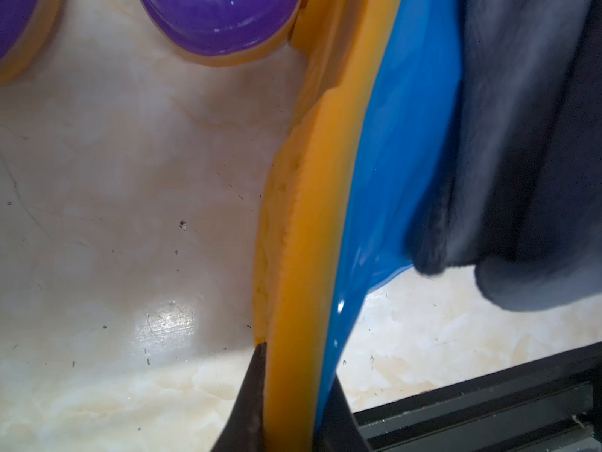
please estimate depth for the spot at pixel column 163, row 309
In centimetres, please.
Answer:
12.5
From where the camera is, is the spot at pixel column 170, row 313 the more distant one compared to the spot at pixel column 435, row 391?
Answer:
No.
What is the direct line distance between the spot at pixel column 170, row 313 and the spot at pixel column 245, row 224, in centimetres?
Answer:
5.7
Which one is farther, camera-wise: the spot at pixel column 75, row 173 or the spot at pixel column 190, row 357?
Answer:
spot at pixel column 190, row 357
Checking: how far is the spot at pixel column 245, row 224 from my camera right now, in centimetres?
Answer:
13.2
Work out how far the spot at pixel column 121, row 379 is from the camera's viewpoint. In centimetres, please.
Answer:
12.3
